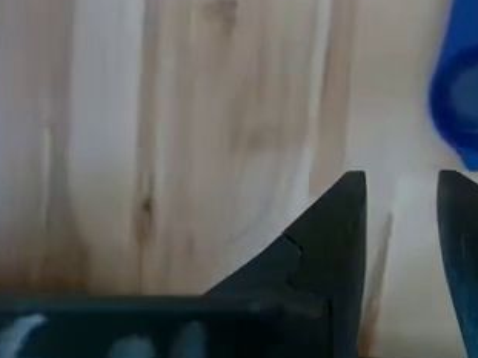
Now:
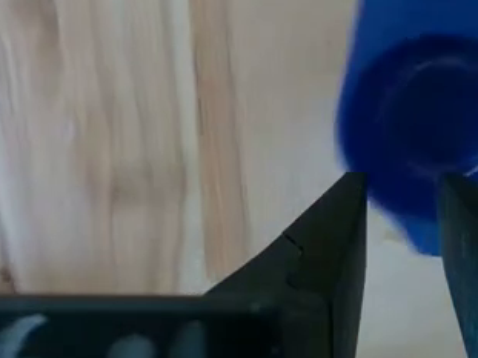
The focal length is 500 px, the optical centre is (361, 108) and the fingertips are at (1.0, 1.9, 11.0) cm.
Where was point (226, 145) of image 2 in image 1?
[338, 110]
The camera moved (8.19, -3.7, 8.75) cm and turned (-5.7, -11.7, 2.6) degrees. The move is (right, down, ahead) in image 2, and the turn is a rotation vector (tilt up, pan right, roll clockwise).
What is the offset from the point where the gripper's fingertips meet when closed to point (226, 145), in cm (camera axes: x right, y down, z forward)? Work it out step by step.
Match in image 1: (338, 110)
Lens distortion: small
With the camera's turn undone = (338, 110) rotated by (5.7, 11.7, -2.6) degrees = (440, 58)
Parallax in x = 440 − 226 = 214 px
Pixels from centre = 440 − 361 = 79 px
Depth = (focal length × move right − pixels from centre × move ahead) / parallax = (500 × 8.19 − 79 × 8.75) / 214 = (4095 − 691.25) / 214 = 3403.75 / 214 = 15.9 cm
Right of the camera = (x − centre x) × depth / focal length = (226 − 361) × 15.9 / 500 = -4.3 cm
Down from the camera = (y − centre y) × depth / focal length = (145 − 108) × 15.9 / 500 = 1.2 cm
Offset = (right, down, depth) − fingertips = (-4.3, 1.2, 15.9) − (1.0, 1.9, 11.0) = (-5.3, -0.7, 4.9) cm
Between the fingers? no
